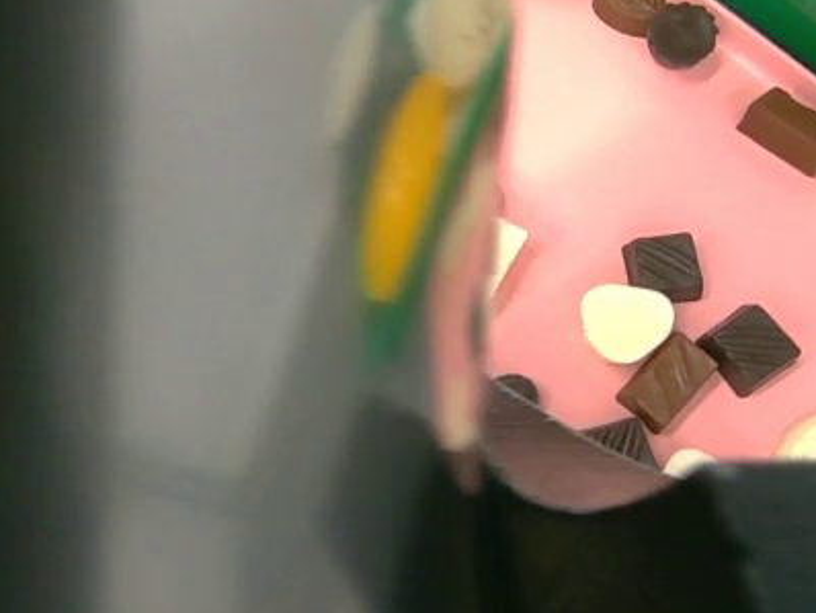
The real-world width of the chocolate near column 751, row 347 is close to 2.8 cm.
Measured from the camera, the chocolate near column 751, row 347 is 30.0 cm away.
